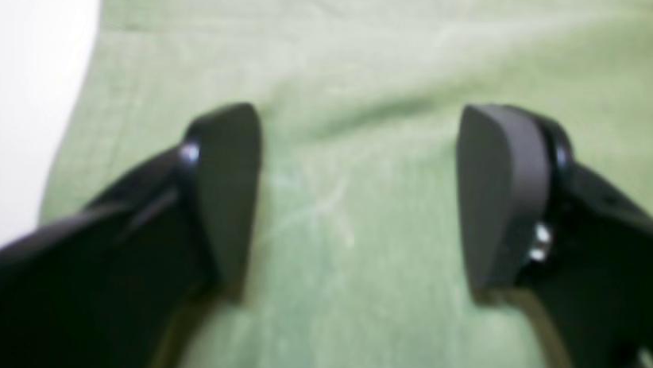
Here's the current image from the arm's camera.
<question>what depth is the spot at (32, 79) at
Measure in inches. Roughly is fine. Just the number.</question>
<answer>5</answer>
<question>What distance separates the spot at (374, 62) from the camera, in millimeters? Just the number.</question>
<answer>116</answer>
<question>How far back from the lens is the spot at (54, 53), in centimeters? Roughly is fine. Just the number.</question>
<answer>13</answer>
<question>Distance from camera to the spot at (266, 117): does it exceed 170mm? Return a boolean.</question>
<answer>false</answer>
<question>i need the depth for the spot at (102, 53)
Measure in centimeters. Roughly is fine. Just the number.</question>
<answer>13</answer>
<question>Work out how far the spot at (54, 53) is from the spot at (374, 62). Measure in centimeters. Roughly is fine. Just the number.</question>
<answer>9</answer>
